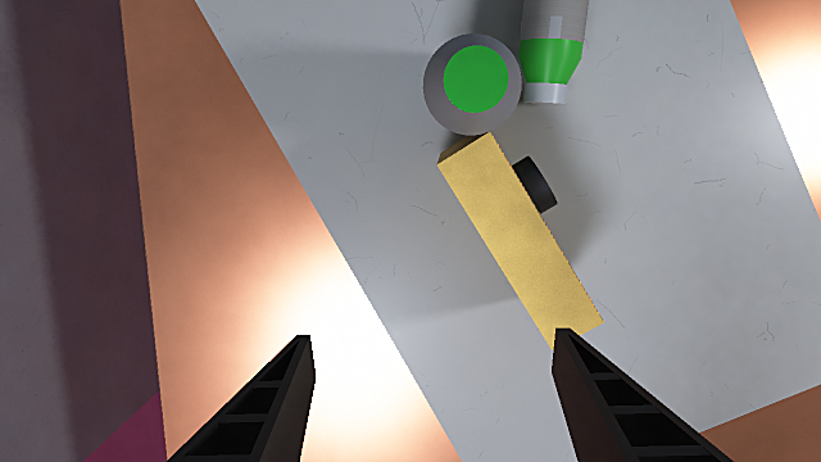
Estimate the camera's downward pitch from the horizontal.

Approximately 77 deg

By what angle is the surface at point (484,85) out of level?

Approximately 0 deg

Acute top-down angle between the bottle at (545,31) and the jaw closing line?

Approximately 84 deg

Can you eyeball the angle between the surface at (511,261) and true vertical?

Approximately 90 deg

